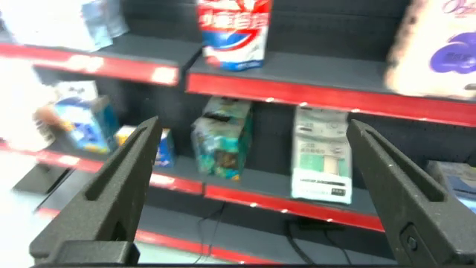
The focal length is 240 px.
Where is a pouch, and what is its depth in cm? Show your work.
Position in the image: (234, 30)
Edges: (202, 35), (266, 35)
Apparent size = 266 - 202 = 64 px
Actual size ≈ 13.5 cm
Depth = focal length · actual size / apparent size = 240 · 13.5 / 64 = 50.6 cm
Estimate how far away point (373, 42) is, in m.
0.627
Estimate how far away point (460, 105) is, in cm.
43.8
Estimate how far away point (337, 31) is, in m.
0.663
